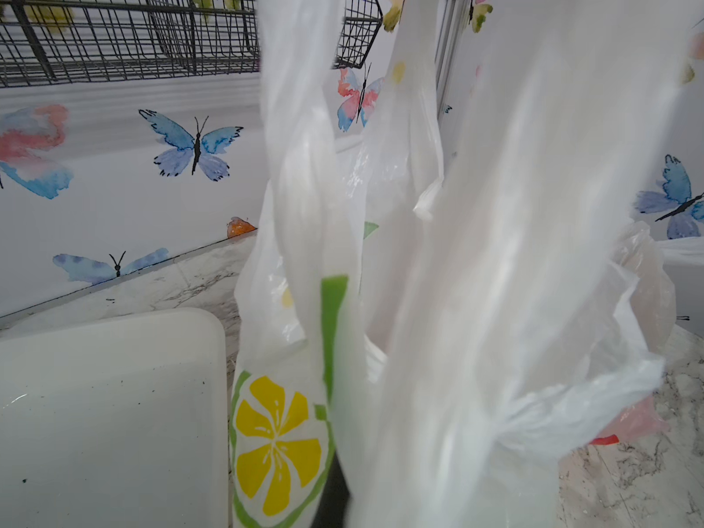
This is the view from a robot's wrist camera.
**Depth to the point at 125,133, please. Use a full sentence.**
The estimated depth of the point at 125,133 from the camera is 40.4 centimeters.

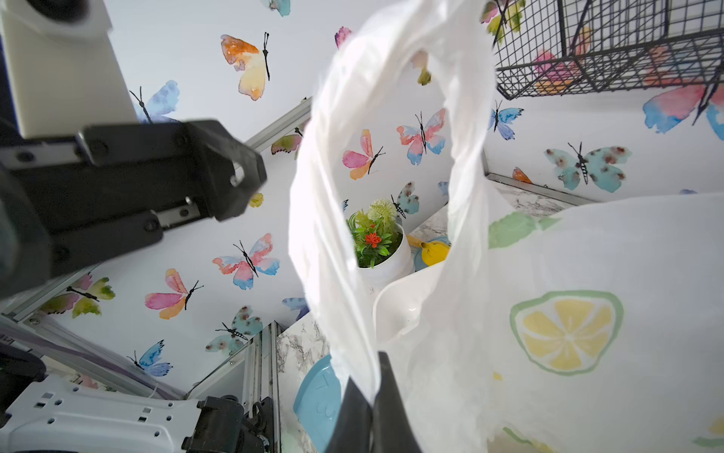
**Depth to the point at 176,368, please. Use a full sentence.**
The estimated depth of the point at 176,368 from the camera is 65.2 centimeters.

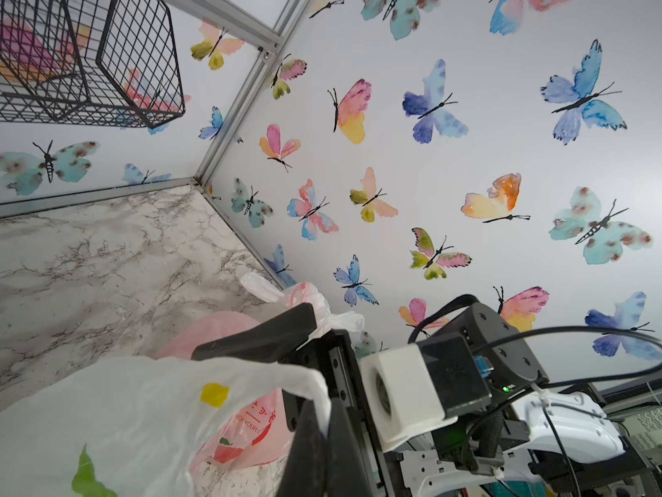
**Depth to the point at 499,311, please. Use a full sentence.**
The estimated depth of the point at 499,311 from the camera is 65.5 centimeters.

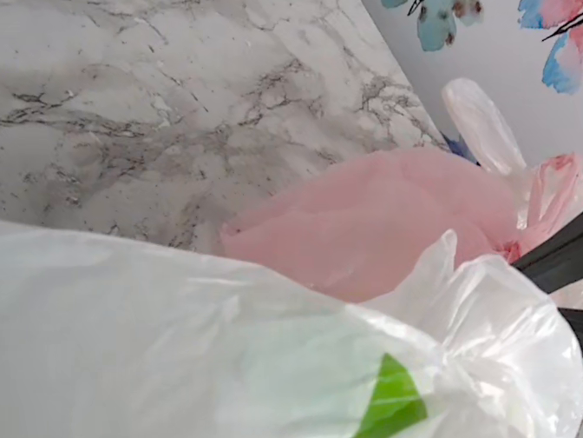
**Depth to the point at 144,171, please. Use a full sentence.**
The estimated depth of the point at 144,171 from the camera is 42.8 centimeters.

